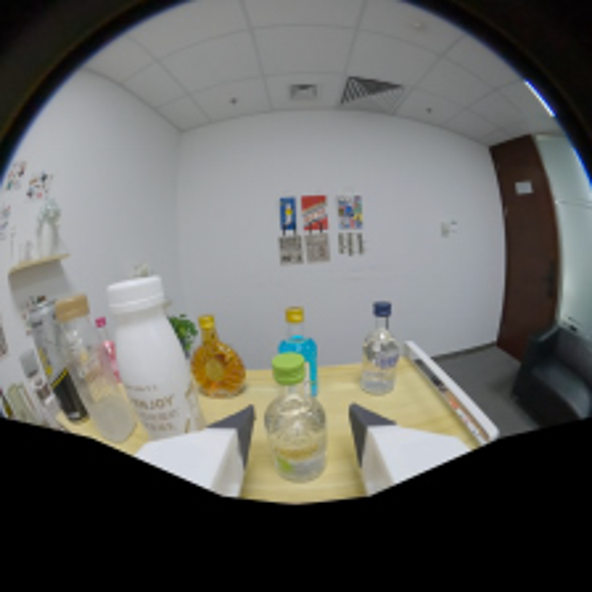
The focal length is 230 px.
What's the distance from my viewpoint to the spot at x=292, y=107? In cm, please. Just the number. 156.0
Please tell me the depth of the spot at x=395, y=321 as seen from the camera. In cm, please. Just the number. 201.0
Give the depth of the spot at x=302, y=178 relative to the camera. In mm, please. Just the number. 1761
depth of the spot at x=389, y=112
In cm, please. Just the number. 153.1
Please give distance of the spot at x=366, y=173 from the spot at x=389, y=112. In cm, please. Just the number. 80.9
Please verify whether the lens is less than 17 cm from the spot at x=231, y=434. Yes.
